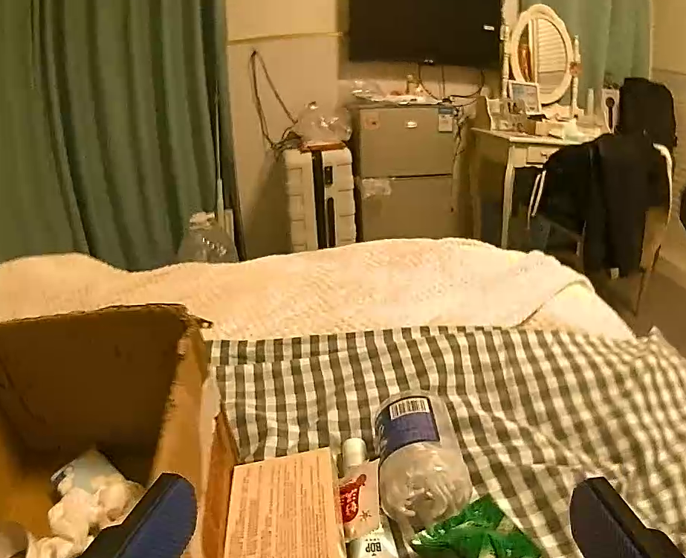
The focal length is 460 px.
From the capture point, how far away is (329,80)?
1987mm

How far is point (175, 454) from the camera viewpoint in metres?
0.173

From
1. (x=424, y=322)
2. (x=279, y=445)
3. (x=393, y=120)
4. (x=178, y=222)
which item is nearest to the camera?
(x=279, y=445)

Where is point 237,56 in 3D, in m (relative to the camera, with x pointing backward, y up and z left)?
(-1.905, 1.040, 0.496)

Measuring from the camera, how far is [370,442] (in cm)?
35.1

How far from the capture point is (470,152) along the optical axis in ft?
7.003

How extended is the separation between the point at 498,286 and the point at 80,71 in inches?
86.25

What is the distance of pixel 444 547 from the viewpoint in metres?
0.236

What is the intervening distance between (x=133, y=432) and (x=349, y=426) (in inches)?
7.02

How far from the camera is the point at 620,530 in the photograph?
0.067 meters

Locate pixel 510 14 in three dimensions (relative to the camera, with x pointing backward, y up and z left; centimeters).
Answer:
(-192.0, 136.8, -79.0)

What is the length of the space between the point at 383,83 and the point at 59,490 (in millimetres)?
2073

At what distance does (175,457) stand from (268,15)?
7.017 ft

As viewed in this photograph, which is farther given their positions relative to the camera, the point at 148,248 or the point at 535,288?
the point at 148,248

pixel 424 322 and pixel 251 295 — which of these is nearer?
pixel 424 322

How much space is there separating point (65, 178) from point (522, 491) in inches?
92.13

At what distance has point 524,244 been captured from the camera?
193.1cm

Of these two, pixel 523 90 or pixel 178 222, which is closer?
pixel 523 90

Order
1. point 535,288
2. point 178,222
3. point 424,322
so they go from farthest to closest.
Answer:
1. point 178,222
2. point 535,288
3. point 424,322

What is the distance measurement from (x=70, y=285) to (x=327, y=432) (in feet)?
1.460

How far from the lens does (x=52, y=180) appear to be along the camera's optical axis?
189.2cm

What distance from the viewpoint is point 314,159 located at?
1.731 m

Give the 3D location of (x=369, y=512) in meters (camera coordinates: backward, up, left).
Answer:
(-0.262, -0.147, -0.015)
